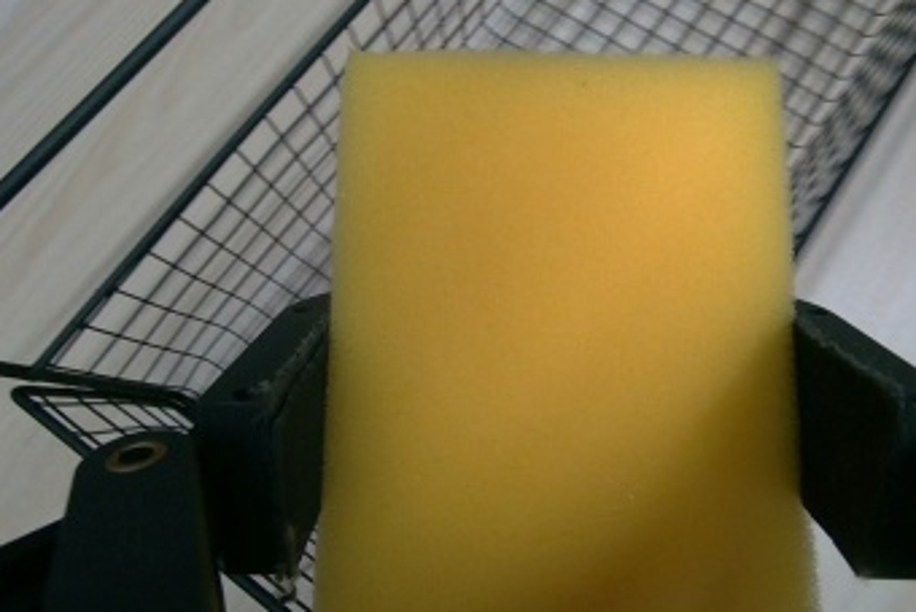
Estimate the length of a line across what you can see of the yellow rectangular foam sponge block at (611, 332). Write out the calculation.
Physical size ≈ 6.2 cm
Edge pixels: (332, 332), (788, 332)
Size in the image = 788 - 332 = 456 px
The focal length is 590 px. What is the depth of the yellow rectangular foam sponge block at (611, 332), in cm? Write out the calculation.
Distance = focal length * physical size / size in the image = 590 * 6.2 / 456 = 8.0 cm
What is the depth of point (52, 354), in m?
0.153
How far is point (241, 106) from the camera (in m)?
0.253
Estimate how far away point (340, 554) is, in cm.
7.7
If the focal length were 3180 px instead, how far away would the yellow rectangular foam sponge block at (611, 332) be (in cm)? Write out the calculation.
Distance = focal length * physical size / size in the image = 3180 * 6.2 / 456 = 43.2 cm
